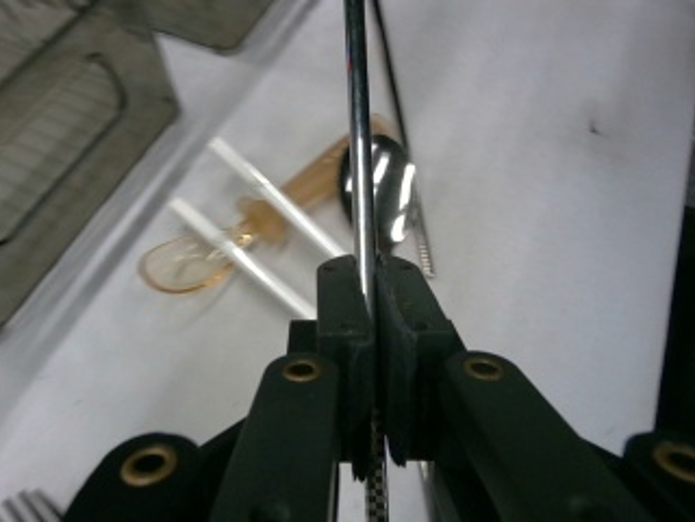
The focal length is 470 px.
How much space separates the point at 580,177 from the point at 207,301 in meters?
0.182

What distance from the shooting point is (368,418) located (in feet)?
0.265

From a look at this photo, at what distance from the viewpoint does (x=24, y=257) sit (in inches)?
7.16

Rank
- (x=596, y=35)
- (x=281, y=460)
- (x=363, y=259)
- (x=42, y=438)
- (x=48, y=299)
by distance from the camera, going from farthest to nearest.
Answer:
(x=596, y=35) → (x=48, y=299) → (x=42, y=438) → (x=363, y=259) → (x=281, y=460)

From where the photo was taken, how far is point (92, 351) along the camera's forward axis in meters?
0.185

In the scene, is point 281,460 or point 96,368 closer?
point 281,460

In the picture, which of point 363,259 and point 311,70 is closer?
point 363,259

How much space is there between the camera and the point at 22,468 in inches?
6.48

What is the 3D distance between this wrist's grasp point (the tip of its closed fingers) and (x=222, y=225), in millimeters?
119

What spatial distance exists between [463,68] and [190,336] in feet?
0.658

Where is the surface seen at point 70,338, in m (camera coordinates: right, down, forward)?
(-0.114, 0.032, 0.187)

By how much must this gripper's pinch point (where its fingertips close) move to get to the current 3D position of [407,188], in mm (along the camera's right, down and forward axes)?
(21, -39, 91)

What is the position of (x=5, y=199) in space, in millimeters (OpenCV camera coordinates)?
(-124, -22, 163)

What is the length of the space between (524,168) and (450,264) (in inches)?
2.60

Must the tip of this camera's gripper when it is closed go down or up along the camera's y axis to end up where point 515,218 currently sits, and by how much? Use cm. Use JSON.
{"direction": "up", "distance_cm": 2.7}

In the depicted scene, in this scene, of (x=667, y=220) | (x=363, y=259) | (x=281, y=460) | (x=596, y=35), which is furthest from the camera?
(x=596, y=35)

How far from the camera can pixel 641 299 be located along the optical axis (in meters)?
0.201

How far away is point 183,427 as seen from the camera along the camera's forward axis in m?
0.173

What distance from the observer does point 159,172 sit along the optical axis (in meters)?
0.226

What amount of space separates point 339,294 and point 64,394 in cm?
14.5

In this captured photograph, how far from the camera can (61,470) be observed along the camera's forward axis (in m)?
0.165

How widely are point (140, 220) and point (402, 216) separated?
12.0 cm

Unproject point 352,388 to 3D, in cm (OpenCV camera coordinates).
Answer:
(0.1, 2.1, 7.9)

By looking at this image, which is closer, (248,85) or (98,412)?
(98,412)

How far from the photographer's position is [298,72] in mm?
258

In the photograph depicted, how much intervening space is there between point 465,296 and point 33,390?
17.7 centimetres

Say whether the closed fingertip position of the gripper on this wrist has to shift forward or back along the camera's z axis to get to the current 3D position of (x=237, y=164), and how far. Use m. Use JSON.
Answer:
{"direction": "forward", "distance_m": 0.088}
